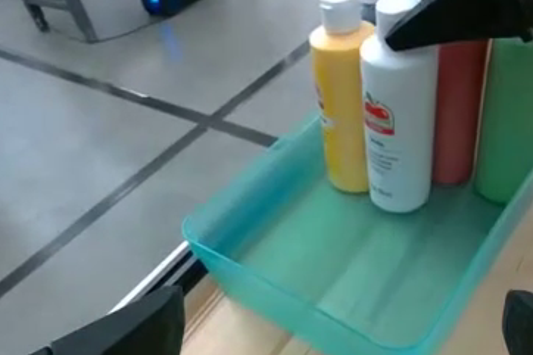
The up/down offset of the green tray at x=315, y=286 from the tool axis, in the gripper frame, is 10 centimetres down.
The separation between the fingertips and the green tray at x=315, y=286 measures 25 centimetres.
